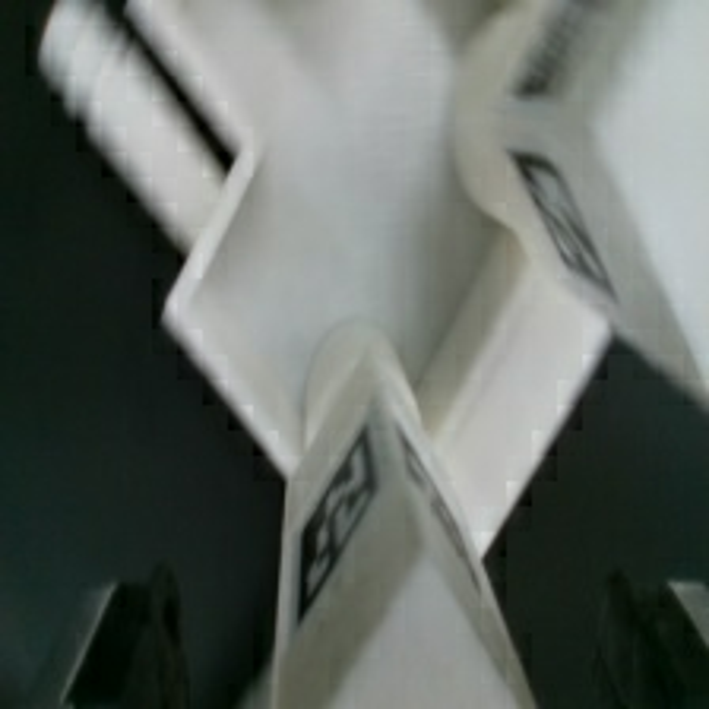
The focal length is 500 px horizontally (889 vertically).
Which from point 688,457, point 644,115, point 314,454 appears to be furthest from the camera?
point 688,457

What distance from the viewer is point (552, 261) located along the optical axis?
123 millimetres

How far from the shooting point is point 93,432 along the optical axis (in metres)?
0.16

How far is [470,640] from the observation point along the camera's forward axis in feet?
0.23

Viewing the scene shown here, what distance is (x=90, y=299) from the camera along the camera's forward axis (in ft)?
0.50

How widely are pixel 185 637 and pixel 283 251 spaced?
0.08 m

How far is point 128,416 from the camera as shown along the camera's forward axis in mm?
157

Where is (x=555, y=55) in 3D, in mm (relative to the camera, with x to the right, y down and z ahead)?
(37, -31, 94)

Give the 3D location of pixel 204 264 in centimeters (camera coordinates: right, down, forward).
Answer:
(-4.0, -1.2, 12.9)

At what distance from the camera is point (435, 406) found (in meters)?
0.15

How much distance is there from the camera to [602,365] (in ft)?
0.57

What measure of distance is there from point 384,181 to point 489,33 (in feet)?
0.13

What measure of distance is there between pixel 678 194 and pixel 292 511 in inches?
3.44

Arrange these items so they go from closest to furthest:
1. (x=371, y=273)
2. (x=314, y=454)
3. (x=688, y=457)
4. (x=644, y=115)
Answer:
(x=644, y=115) < (x=314, y=454) < (x=371, y=273) < (x=688, y=457)

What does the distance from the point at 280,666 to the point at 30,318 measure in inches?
4.37

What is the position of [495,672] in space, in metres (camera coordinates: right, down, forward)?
(0.019, 0.026, 0.072)

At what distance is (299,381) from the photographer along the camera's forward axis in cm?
16.2

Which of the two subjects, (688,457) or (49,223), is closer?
(49,223)

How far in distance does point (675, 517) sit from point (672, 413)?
24 millimetres

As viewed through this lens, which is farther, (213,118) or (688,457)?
(688,457)

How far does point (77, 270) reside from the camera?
0.491 feet

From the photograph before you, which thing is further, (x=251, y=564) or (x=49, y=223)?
(x=251, y=564)

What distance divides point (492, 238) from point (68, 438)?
0.14m
